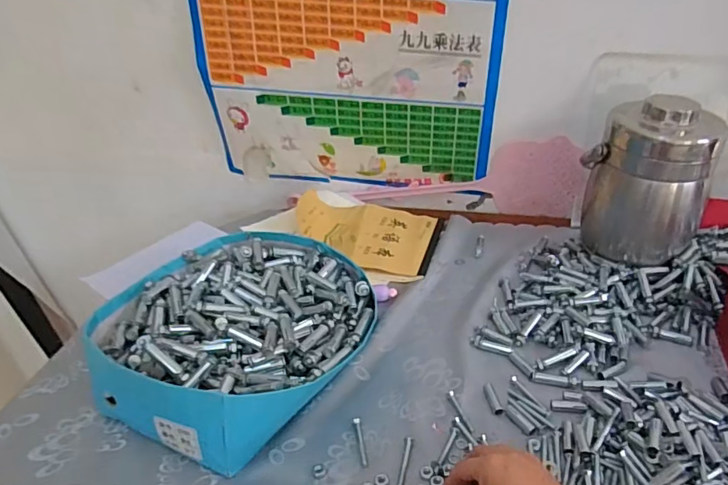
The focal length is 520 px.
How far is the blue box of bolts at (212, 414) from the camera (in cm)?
59.4
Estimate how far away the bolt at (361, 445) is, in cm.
53.4
